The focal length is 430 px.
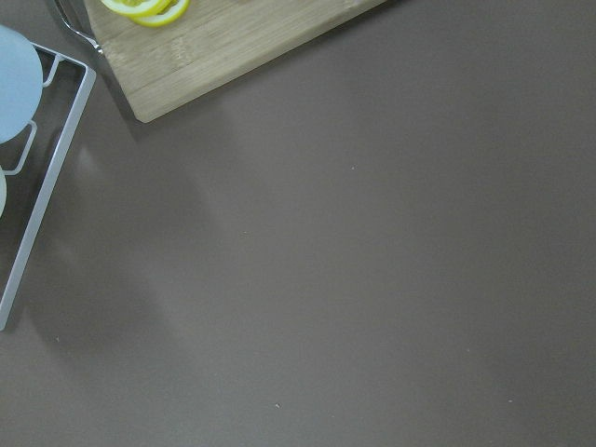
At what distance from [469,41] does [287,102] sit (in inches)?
6.03

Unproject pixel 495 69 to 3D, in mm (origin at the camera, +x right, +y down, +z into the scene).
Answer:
(157, -125, 345)

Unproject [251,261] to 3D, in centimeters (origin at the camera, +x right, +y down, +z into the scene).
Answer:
(-3.8, 2.8, 35.0)

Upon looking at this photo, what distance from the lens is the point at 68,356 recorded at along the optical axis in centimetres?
35.3

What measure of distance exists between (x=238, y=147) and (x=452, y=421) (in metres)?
0.281

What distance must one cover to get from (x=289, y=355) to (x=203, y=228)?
12.4cm

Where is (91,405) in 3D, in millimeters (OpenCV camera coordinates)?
(-169, 147, 354)

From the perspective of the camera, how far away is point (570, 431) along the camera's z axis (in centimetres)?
35.2

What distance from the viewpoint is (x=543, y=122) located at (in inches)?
13.60

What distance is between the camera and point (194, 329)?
35.2 centimetres

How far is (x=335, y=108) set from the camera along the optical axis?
1.136 feet

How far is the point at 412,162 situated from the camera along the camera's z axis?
347mm

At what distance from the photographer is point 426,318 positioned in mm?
350

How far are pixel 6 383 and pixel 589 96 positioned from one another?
0.528 meters

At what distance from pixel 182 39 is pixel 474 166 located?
0.248 metres

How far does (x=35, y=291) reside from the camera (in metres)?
0.352

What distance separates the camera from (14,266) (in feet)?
1.121

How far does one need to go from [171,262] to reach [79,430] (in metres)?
0.159
